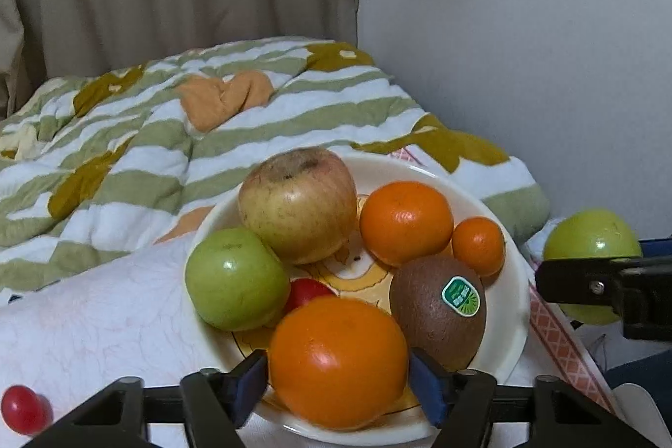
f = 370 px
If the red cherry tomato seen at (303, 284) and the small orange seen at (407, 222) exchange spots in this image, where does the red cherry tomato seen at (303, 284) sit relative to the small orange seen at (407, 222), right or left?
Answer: Right
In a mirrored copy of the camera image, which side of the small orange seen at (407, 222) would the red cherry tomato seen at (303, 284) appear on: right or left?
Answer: Right
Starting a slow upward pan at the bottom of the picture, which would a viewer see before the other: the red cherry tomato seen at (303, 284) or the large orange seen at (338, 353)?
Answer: The large orange
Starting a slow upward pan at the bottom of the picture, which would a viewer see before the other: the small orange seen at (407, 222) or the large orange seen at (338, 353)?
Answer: The large orange
